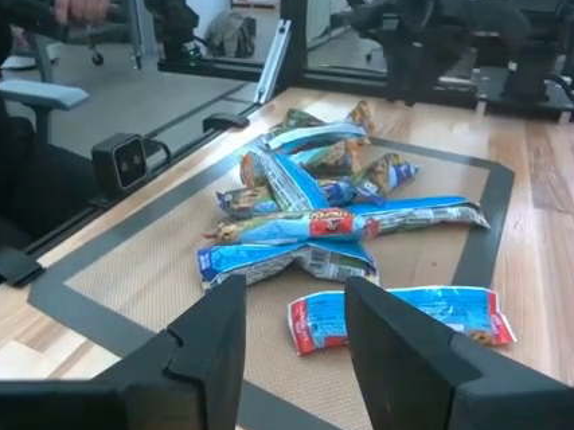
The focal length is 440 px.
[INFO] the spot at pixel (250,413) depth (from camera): 23cm
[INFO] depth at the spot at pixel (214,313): 8cm
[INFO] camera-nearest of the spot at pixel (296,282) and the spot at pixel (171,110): the spot at pixel (296,282)
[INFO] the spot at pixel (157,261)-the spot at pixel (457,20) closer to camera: the spot at pixel (157,261)
